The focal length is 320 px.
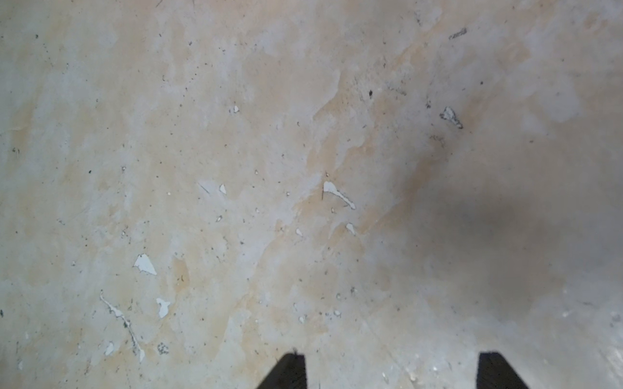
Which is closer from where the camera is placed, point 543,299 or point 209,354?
point 543,299

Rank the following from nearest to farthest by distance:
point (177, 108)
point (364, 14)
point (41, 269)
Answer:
point (364, 14) < point (177, 108) < point (41, 269)

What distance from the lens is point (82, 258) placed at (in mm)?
270

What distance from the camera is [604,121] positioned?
103 millimetres

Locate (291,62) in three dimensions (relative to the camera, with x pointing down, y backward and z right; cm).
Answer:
(-6.7, -18.0, -0.9)

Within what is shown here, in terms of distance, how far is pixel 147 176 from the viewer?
23.7 centimetres

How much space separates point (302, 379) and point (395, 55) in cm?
13.0

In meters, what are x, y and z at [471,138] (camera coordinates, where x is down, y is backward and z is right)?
(-0.023, -0.129, 0.069)

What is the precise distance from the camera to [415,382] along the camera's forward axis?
5.47 inches

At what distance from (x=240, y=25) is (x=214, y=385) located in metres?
0.193

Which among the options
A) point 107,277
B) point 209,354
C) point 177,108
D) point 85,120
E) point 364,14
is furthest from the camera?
point 85,120

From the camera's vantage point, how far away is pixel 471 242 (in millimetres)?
128

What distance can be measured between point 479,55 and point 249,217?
0.461 feet

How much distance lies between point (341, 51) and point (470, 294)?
12.5cm

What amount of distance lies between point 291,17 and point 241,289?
14.2cm

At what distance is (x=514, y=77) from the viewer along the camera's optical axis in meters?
0.120

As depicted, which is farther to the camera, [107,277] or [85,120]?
[85,120]

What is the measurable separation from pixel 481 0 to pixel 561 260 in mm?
107

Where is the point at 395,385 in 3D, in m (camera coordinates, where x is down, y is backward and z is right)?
(0.081, -0.144, 0.039)

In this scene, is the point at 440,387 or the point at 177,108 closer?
the point at 440,387

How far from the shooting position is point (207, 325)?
205mm

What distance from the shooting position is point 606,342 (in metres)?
0.101

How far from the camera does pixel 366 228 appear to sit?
0.154m
